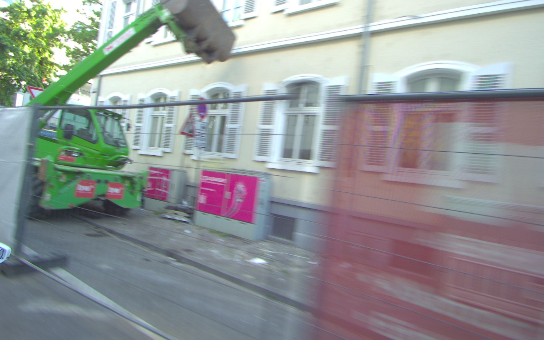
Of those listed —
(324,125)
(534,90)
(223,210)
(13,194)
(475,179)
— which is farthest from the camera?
(223,210)

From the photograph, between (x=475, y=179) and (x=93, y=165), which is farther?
(x=93, y=165)

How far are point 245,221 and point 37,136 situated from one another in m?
4.27

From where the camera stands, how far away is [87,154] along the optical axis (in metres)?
7.73

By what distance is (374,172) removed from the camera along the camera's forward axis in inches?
53.6

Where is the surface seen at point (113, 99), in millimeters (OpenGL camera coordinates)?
(-6670, 3129, -11683)

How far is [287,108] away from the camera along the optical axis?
5.82 ft

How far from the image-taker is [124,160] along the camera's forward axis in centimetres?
826

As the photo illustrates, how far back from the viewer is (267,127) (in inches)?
288

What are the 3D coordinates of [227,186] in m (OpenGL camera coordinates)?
(-1.17, -0.23, -7.08)

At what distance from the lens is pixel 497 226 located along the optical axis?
3.67ft

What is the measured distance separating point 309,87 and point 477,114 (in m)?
0.86

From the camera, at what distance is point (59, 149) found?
7.41 meters

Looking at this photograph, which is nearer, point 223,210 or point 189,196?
point 223,210

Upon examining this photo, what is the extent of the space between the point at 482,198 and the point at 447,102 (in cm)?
43

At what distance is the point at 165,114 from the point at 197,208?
13.9 feet

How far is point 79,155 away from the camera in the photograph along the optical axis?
6.76 meters

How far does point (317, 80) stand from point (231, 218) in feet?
18.7

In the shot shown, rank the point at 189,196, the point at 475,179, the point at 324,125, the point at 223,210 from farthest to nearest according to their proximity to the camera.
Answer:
the point at 189,196 > the point at 223,210 > the point at 324,125 > the point at 475,179

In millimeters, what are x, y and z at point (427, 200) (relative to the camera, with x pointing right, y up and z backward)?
(708, -101, -1279)

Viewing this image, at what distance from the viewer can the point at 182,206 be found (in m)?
8.61

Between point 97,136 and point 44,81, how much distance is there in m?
25.7

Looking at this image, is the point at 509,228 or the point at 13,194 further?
the point at 13,194
